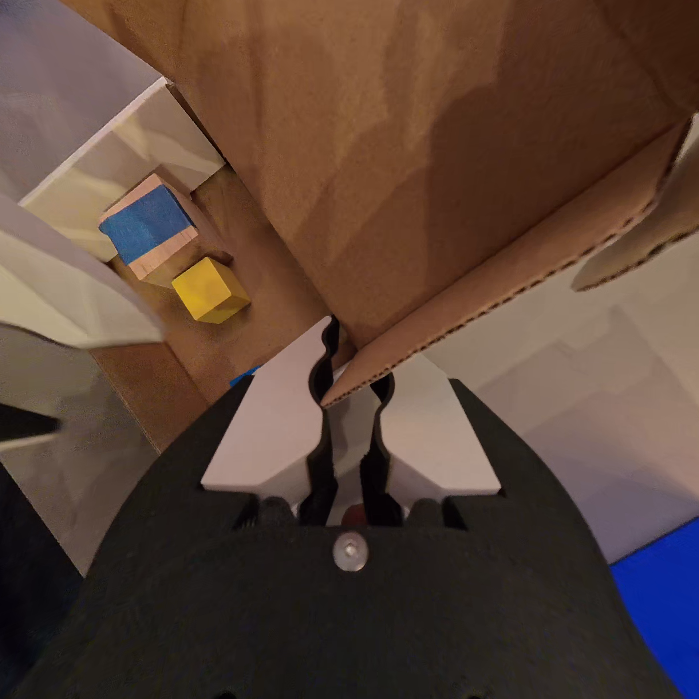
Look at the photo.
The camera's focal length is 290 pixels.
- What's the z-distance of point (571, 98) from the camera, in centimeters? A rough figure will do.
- Approx. 6 centimeters.
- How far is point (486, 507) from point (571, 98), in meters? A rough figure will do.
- Approx. 0.09 meters.
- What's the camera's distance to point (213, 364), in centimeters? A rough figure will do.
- Approx. 19 centimeters.
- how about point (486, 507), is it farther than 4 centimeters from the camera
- Yes.
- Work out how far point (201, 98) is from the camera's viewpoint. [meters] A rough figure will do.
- Approx. 0.12 meters.
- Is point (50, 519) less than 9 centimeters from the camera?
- No.
